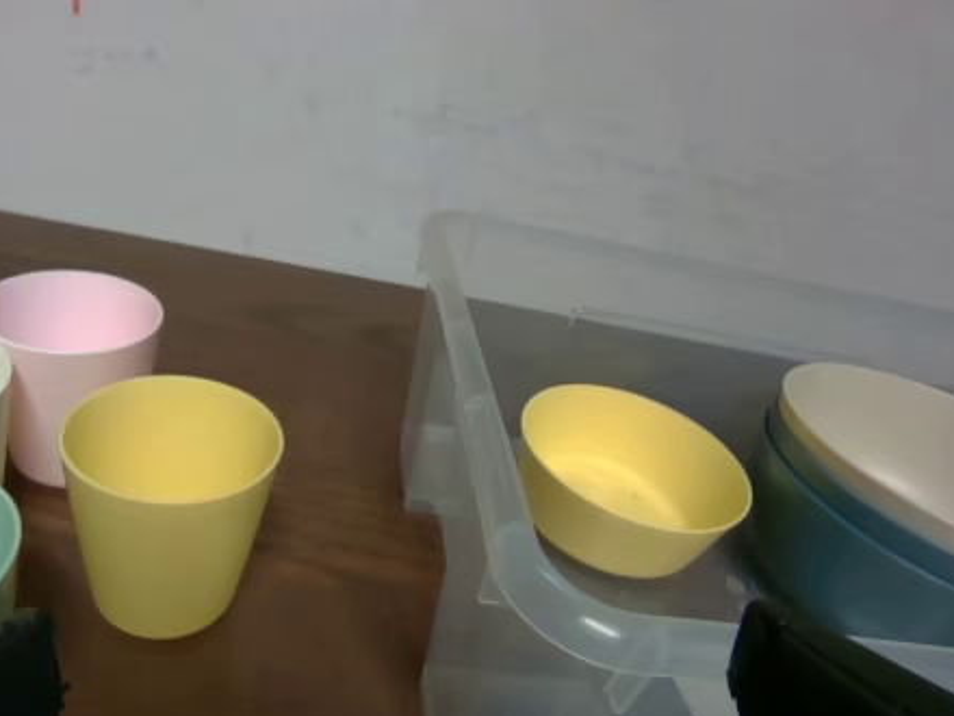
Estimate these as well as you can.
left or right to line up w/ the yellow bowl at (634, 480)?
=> right
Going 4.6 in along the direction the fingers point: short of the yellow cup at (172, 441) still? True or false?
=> true
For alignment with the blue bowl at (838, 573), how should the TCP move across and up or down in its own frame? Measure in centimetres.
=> right: 20.9 cm and down: 14.3 cm
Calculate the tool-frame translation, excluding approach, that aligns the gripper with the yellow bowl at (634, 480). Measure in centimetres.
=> right: 14.6 cm and down: 15.4 cm
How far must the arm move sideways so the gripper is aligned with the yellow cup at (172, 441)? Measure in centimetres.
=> left: 8.7 cm
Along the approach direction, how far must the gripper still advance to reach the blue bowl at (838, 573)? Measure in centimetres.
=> 18.1 cm
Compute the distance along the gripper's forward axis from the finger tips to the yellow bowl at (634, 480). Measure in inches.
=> 10.8 in
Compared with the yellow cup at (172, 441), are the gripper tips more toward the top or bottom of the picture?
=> bottom
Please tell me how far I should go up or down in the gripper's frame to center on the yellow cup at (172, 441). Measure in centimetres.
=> down: 7.5 cm
